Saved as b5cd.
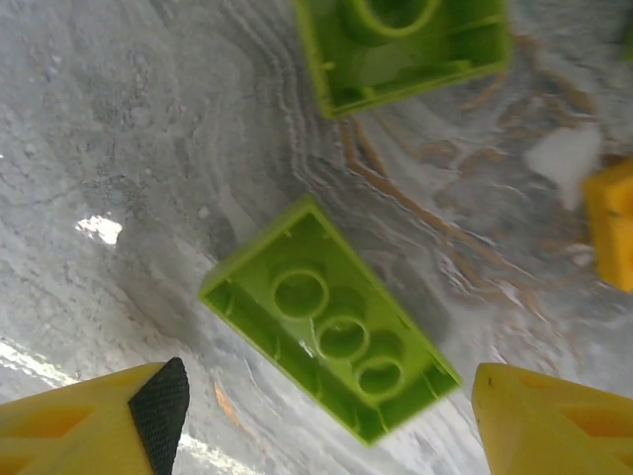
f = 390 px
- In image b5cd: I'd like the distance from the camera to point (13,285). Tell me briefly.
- Maybe 3.6 in.
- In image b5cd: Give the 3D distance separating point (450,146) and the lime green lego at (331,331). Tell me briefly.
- Close to 2.1 in.
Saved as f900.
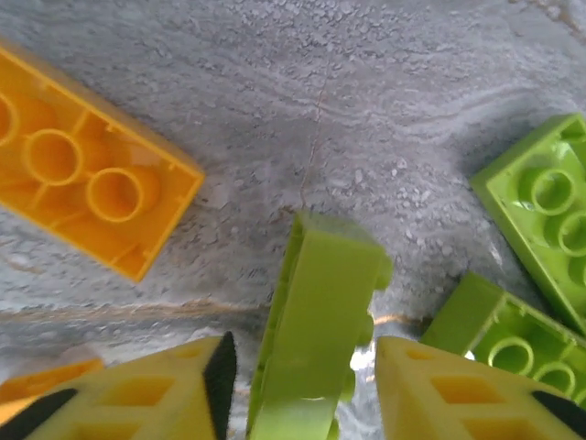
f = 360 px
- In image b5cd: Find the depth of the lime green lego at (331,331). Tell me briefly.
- About 3.8 in.
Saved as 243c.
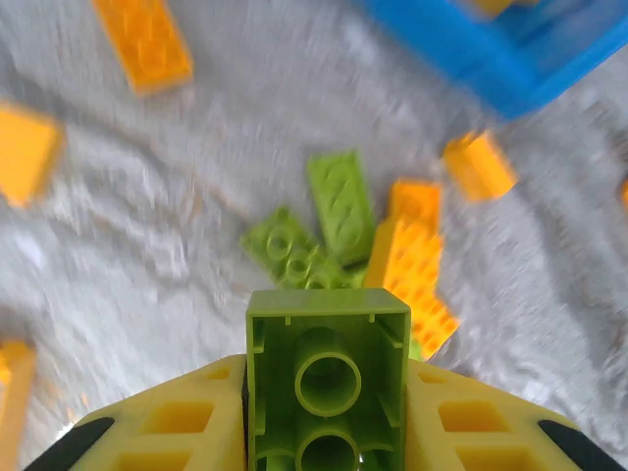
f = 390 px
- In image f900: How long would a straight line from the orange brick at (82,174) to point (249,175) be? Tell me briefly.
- Around 1.7 in.
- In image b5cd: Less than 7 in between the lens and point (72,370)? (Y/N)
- Y
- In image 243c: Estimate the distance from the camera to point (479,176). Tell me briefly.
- Close to 9.3 in.
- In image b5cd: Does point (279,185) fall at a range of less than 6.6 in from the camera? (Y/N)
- Y
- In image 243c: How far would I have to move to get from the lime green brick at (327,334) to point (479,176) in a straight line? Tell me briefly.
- Approximately 7.5 in.
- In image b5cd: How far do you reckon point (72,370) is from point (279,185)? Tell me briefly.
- Best guess: 2.9 in.
